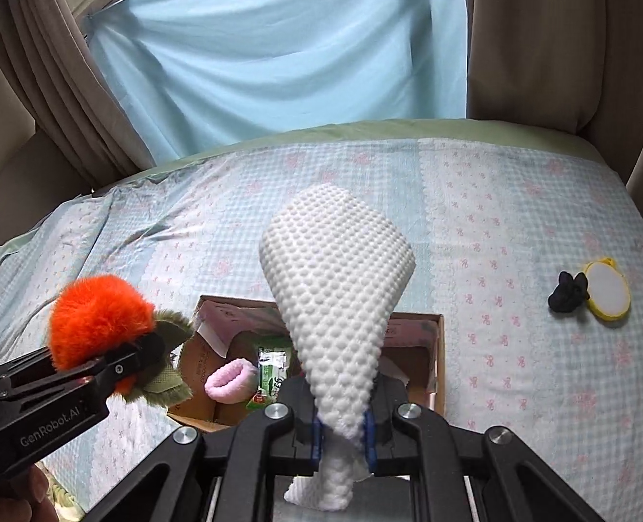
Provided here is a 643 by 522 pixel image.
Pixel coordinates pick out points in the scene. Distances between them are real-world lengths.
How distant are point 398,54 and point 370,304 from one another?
0.919m

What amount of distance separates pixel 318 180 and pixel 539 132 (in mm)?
595

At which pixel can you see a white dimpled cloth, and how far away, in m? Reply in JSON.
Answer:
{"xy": [339, 295], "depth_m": 0.102}

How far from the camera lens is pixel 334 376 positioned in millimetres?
84

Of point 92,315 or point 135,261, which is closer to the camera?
point 92,315

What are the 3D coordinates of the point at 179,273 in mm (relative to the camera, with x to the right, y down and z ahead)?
(-296, 23, 570)

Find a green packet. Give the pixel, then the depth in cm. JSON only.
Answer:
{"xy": [274, 369], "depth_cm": 36.5}

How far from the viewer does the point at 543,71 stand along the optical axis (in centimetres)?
44.9

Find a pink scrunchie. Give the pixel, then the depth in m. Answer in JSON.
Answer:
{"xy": [228, 378], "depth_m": 0.366}

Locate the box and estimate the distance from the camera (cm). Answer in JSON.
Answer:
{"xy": [437, 358], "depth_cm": 27.6}

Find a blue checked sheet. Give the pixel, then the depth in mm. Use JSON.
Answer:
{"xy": [508, 219], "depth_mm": 448}

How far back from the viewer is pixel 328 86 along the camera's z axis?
2.798 feet

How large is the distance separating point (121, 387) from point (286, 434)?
122mm

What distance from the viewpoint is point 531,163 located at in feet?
1.650

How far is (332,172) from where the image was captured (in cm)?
61.5

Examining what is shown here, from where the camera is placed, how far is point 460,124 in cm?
63.2

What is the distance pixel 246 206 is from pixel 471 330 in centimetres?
50.1

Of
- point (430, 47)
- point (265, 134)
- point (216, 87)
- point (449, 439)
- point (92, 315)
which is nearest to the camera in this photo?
point (449, 439)

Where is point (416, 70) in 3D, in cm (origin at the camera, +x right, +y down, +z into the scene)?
(28.5, -60.0, 75.5)

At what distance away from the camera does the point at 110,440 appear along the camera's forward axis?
0.383 metres

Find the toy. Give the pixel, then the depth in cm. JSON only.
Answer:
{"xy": [96, 322], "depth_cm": 11.8}

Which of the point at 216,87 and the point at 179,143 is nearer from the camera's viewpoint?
the point at 216,87

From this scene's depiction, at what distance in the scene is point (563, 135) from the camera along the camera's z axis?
0.552 metres
